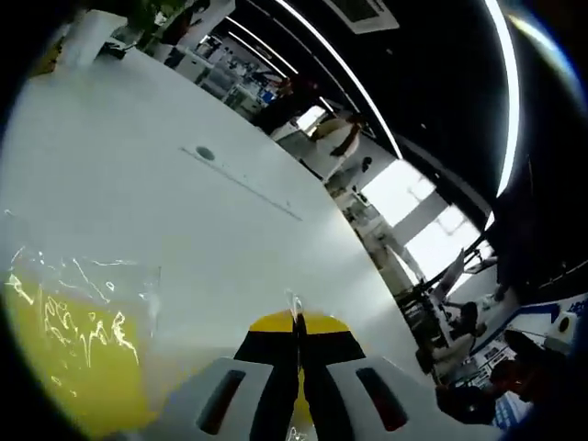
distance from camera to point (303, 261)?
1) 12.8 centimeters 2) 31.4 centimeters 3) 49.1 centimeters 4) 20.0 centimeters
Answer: 2
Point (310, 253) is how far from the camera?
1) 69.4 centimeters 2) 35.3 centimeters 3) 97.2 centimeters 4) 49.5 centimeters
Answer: 2
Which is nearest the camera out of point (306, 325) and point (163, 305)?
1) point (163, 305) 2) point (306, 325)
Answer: 2
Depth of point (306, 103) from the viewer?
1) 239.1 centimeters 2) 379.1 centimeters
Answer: 1
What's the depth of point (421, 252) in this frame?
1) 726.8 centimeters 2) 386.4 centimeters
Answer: 2
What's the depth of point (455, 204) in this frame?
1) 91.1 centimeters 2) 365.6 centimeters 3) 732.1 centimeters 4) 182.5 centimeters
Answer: 2
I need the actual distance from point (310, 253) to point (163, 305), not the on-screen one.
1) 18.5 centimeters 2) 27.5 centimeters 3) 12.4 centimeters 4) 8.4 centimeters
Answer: 2
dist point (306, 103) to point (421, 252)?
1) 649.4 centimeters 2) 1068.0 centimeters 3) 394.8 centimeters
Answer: 3
